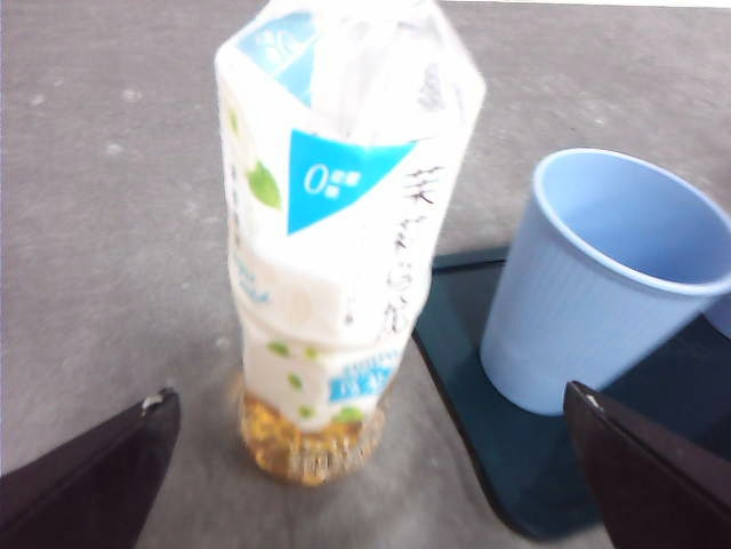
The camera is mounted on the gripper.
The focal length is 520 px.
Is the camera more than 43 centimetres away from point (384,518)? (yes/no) No
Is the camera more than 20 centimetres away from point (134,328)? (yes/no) Yes
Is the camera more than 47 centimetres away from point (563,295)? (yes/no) No
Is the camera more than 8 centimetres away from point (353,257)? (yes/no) Yes
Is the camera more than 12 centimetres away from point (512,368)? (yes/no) Yes
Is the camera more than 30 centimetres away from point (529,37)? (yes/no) Yes
